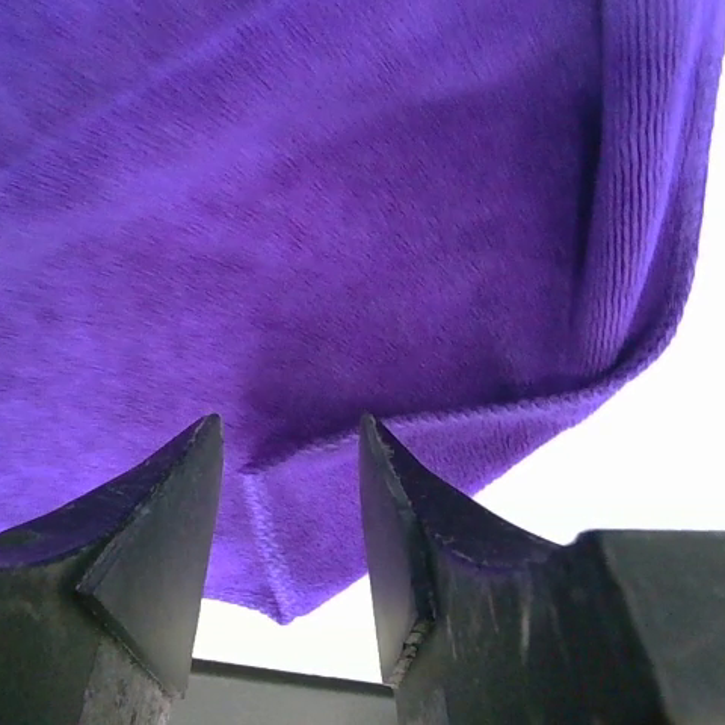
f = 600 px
How far in front of the end effector tip, along its axis, is the purple cloth at (111,222)?
Options: 0.8 in | 1.3 in | 2.1 in | 3.4 in
Answer:
1.3 in
How far to the left or right of where the gripper is pointing is the purple cloth at (111,222)?
Options: 1.7 in right | 1.7 in left
Answer:
1.7 in left
